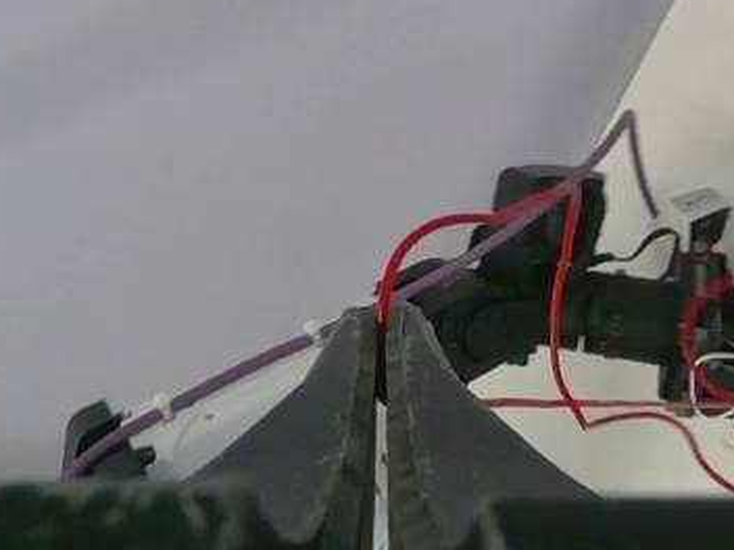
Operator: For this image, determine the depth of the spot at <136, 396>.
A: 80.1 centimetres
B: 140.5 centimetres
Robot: A
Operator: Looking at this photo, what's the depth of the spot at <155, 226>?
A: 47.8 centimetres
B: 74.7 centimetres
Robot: B
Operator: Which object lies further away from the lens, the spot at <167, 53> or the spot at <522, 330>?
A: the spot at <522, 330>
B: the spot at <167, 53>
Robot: B
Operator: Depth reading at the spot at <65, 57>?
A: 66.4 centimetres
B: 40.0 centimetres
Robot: A
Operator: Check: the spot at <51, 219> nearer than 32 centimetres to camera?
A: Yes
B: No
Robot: B
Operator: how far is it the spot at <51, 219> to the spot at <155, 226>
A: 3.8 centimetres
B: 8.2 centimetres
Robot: B
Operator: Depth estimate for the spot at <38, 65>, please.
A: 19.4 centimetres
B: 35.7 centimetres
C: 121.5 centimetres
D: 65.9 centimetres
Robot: D
